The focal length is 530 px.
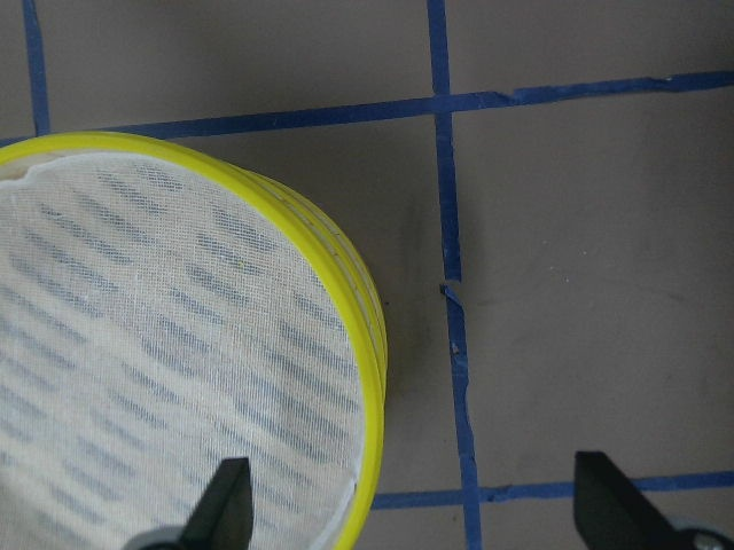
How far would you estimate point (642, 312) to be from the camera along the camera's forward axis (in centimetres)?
31.6

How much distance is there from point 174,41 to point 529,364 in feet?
0.937

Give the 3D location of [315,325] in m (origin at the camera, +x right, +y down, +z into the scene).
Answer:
(-0.024, 0.023, 0.237)

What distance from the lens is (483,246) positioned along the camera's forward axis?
31.7 cm

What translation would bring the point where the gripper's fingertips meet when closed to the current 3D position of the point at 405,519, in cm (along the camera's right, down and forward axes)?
(1.1, 9.6, 17.4)

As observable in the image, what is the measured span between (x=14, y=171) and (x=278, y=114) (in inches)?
5.55

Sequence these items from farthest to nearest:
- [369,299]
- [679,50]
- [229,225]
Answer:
1. [679,50]
2. [369,299]
3. [229,225]

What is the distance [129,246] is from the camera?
0.240 metres

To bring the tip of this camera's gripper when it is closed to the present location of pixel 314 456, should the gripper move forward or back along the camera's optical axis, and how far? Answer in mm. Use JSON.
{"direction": "forward", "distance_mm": 82}

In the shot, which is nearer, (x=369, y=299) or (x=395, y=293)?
(x=369, y=299)

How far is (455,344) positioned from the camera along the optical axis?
0.323m

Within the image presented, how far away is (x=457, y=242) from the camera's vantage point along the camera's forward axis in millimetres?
317

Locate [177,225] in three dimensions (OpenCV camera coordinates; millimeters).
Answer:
(-85, -22, 237)

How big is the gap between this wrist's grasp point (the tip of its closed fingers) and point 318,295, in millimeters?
96

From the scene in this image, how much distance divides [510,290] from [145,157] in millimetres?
210

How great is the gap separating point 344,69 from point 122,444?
23.1 cm

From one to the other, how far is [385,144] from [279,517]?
0.207 meters

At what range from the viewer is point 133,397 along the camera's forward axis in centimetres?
24.6

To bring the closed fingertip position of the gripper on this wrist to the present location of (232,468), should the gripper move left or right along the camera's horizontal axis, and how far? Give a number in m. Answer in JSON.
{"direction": "left", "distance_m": 0.047}

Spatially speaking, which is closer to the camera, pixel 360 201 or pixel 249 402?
pixel 249 402

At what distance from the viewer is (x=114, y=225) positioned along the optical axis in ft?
0.783

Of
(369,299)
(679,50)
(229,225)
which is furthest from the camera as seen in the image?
(679,50)

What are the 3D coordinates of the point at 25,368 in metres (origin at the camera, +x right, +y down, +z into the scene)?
(-0.159, 0.043, 0.245)

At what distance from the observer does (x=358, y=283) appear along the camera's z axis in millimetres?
248

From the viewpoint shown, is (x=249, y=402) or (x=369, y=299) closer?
(x=249, y=402)

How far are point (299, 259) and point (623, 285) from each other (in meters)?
0.199

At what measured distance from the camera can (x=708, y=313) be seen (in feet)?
1.034
